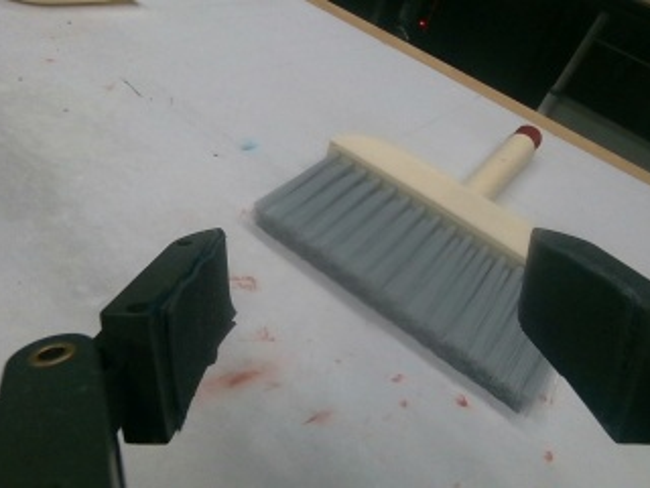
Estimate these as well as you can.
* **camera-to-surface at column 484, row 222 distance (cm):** 22
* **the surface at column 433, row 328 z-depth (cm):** 19
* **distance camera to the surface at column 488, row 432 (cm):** 17
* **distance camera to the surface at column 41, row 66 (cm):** 27
